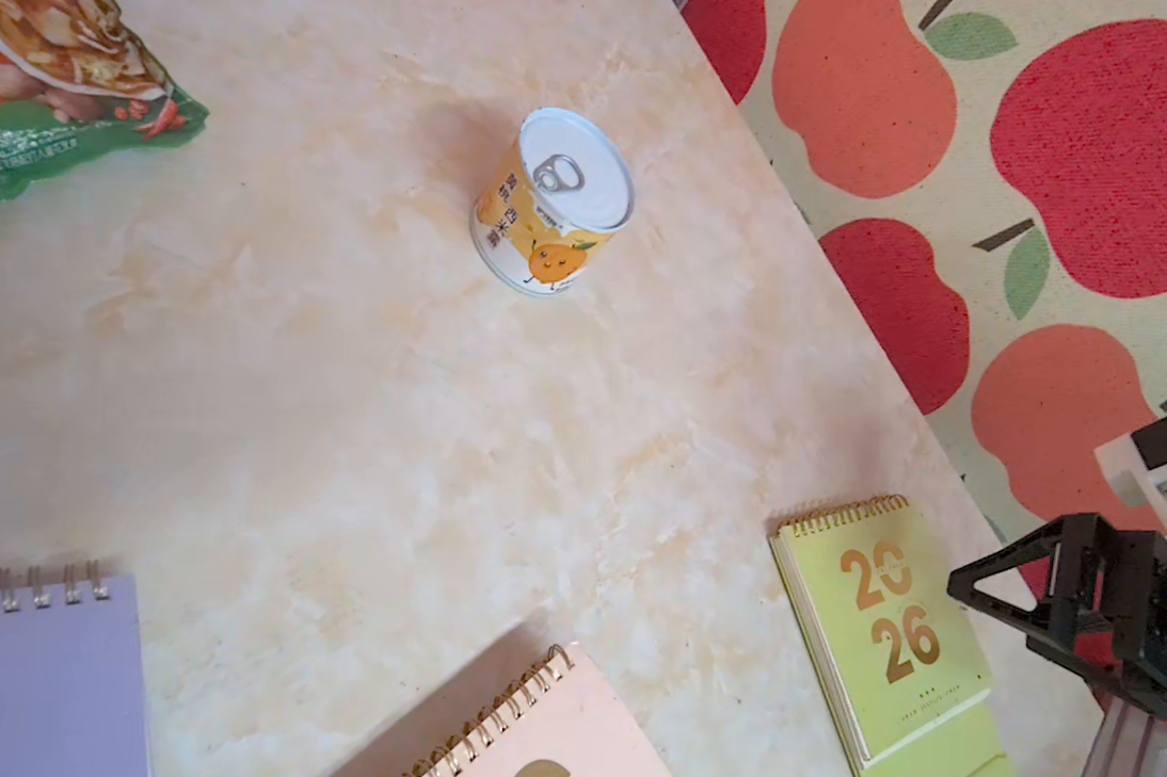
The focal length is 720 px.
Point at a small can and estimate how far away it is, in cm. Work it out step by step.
Pixel: (554, 203)
Edge pixels: (491, 267), (605, 137)
Apparent span = √((605 − 491)² + (267 − 137)²) = 173 px
Real span ≈ 9.3 cm
Depth = focal length × real span / apparent span = 720 × 9.3 / 173 = 38.7 cm
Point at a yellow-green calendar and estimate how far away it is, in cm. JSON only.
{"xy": [895, 651], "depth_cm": 45.8}
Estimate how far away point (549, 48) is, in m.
0.521
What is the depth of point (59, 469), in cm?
26.7
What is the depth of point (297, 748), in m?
0.274
